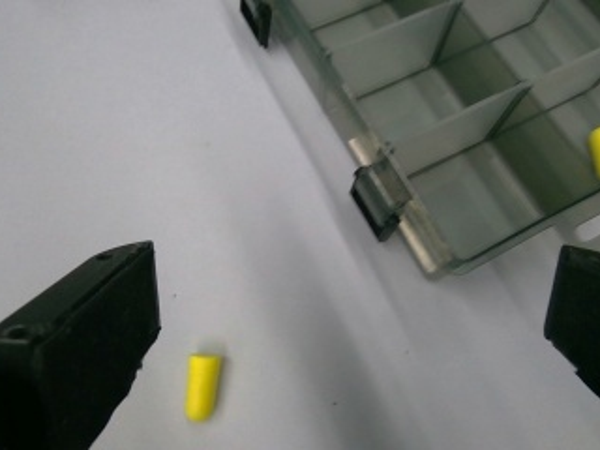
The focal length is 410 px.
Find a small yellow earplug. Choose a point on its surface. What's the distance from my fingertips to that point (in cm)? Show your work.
Where the fingertips would meet: at (342, 248), depth ~ 11.2 cm
Small yellow earplug: at (205, 364), depth ~ 15.6 cm
Ahead = object depth - fingertip depth = 15.6 - 11.2 = 4.4 cm
Right of the fingertips ~ -4.9 cm
Down from the fingertips ~ 4.7 cm
Straight-line distance = sqrt(ahead**2 + right**2 + down**2) = sqrt(4.4**2 + (-4.9)**2 + 4.7**2) = 8.1 cm
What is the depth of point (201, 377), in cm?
15.5
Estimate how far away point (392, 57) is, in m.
0.186
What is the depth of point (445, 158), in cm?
19.2
